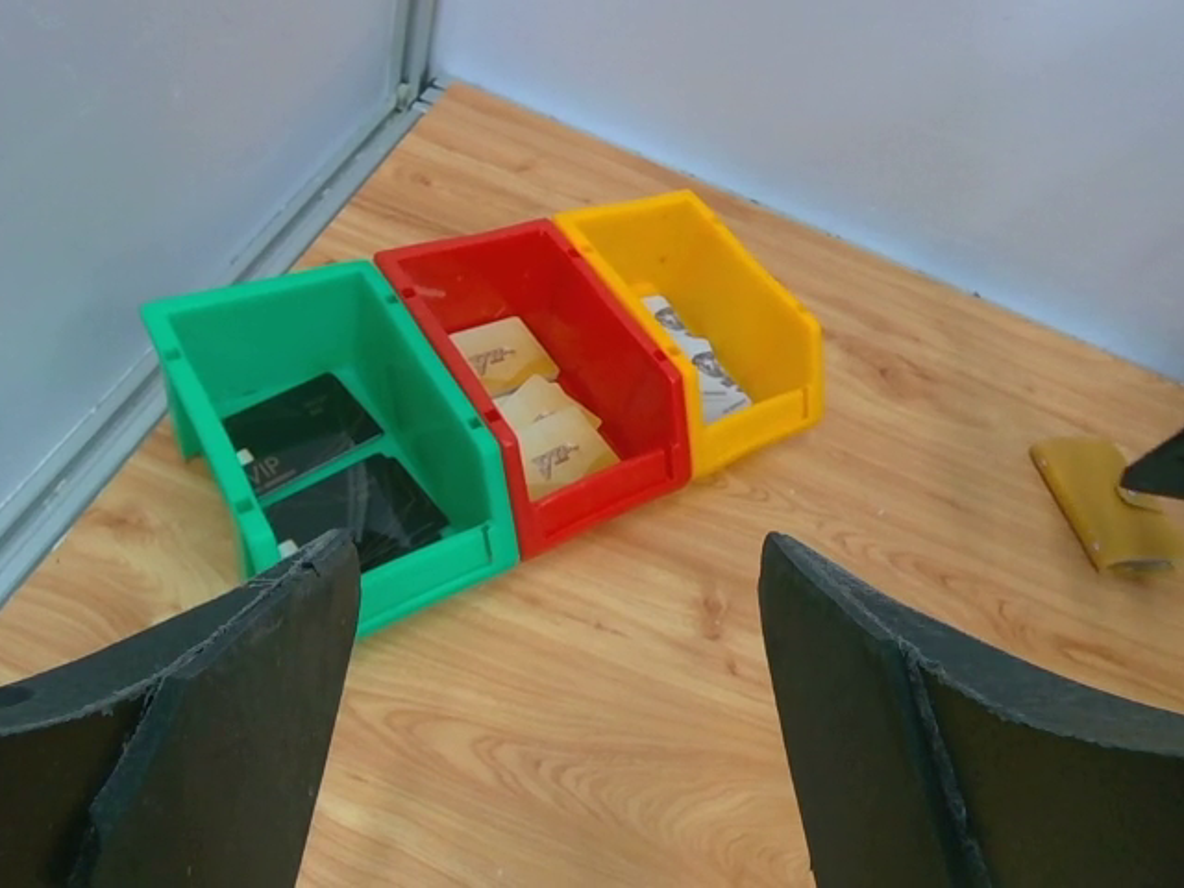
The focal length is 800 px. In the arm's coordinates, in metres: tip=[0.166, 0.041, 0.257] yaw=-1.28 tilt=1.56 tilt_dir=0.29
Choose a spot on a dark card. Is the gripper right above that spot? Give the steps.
Dark card: at (293, 433)
Spot straight below the gripper: (413, 847)
Offset right in the image ≈ -0.092 m
Offset up in the image ≈ 0.203 m
Image right, in the arm's axes = (cos(yaw), sin(yaw)) = (cos(-1.28), sin(-1.28)) = (0.287, -0.958)
Image up, in the arm's axes = (-sin(yaw), cos(yaw)) = (0.958, 0.287)
Move = offset right × image right + offset up × image up = -0.092 × (0.287, -0.958) + 0.203 × (0.958, 0.287) = (0.168, 0.146) m
Target = tip + move = (0.166, 0.041) + (0.168, 0.146) = (0.334, 0.187) m
Length of the move = √(0.168² + 0.146²) = 0.223 m
Lined up (within 0.02 m)? 0.223 ≥ 0.02, so no
